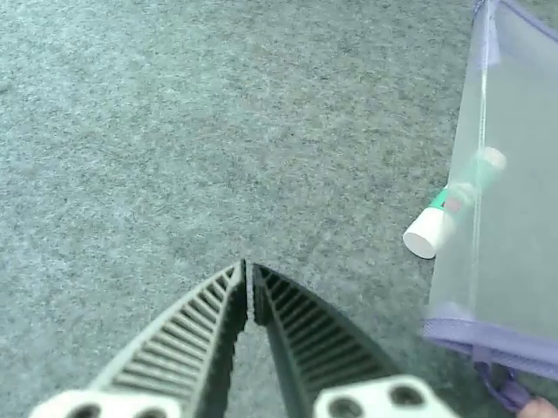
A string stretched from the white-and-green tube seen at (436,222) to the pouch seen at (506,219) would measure 5 cm.
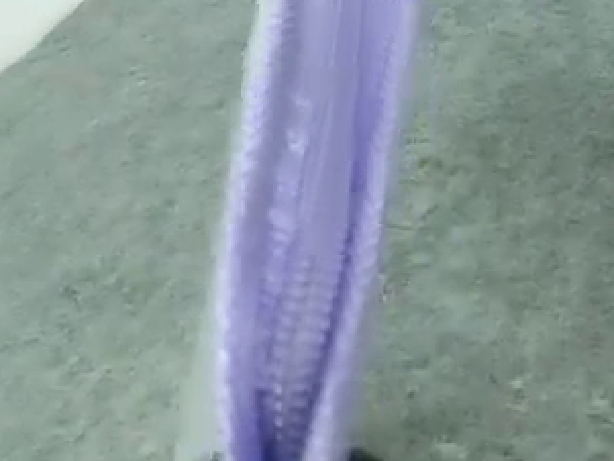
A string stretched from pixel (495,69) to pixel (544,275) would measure 13 cm.
